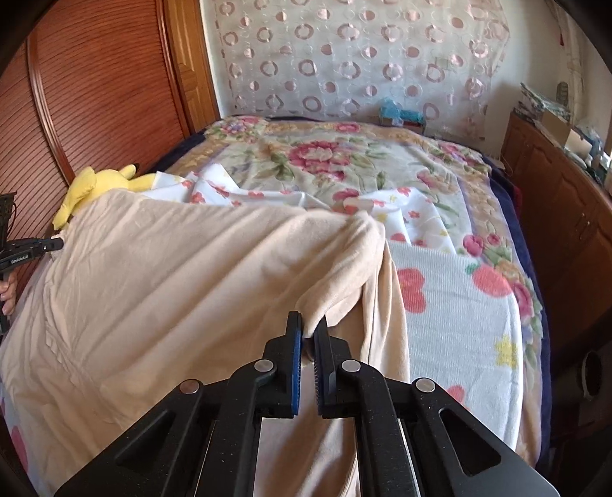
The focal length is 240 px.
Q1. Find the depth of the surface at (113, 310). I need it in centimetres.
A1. 16.4

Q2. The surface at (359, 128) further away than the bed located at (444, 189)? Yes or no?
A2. yes

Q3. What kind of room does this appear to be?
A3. A bedroom

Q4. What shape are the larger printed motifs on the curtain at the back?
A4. Round rings

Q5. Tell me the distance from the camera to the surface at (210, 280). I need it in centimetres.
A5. 18.5

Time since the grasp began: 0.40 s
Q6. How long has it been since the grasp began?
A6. It has been 0.40 s since the grasp began.

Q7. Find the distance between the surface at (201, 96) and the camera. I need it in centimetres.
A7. 151.2

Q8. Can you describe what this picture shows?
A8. A black two-fingered gripper pinches a piece of peach fabric spread over a bed, while another gripper is partly visible at the left edge.

